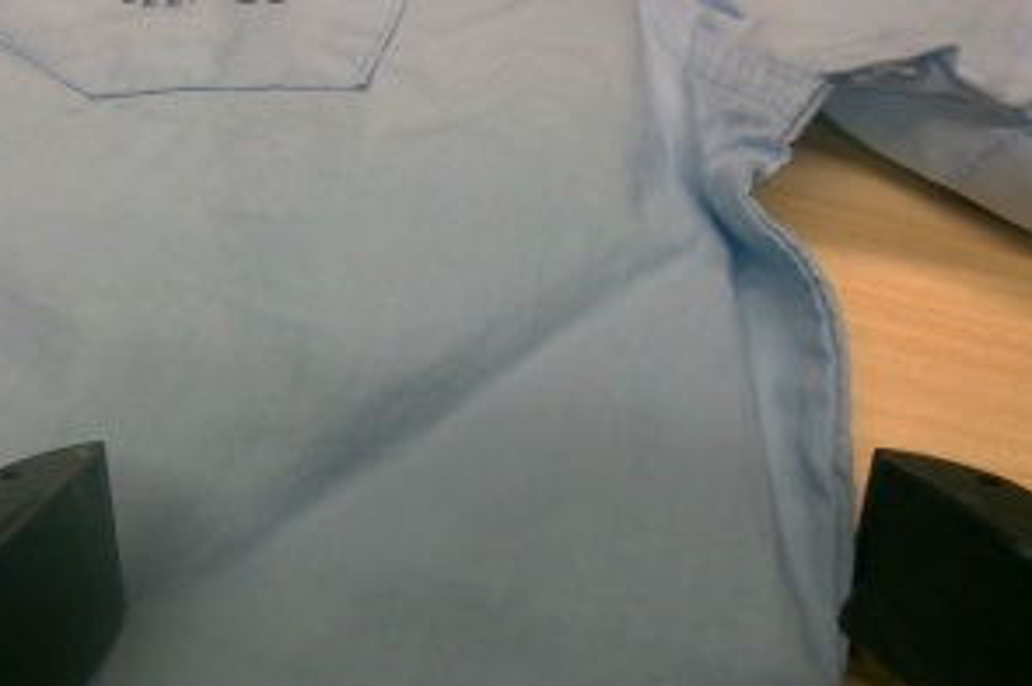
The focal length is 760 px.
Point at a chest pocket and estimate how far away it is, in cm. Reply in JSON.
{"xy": [124, 47], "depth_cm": 13.6}
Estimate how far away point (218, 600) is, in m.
0.080
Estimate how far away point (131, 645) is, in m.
0.078
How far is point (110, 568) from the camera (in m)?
0.077
